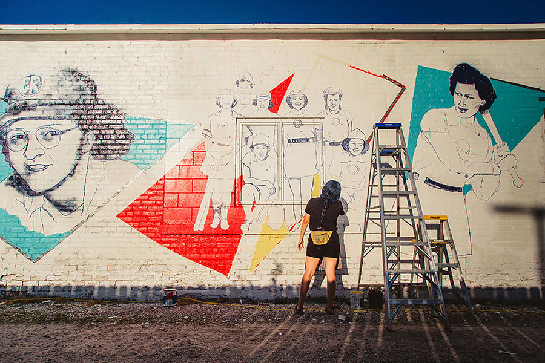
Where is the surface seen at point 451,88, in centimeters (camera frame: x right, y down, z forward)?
(313, -162, 621)

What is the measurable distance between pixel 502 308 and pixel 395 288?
167 centimetres

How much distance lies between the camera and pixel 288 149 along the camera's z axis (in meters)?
6.13

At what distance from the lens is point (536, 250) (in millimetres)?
5859

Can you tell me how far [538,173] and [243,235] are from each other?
16.7 ft

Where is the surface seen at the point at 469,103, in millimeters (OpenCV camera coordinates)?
(3428, -1364, 6180)

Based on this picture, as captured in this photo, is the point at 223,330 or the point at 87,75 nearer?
the point at 223,330

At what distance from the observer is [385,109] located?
20.2ft

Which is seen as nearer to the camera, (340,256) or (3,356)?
(3,356)

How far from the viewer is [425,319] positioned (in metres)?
4.77

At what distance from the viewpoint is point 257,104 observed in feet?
20.3

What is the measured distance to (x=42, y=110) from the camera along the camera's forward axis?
6.23 metres

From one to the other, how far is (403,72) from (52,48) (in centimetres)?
623

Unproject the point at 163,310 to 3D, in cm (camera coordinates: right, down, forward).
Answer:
(-165, 194, 535)

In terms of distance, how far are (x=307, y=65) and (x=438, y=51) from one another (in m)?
2.33

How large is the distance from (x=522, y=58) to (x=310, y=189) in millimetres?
4391

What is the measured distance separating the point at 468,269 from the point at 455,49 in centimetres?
381

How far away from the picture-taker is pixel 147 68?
248 inches

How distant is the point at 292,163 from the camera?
6.10 m

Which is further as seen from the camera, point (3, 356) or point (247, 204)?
point (247, 204)

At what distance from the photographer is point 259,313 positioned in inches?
205
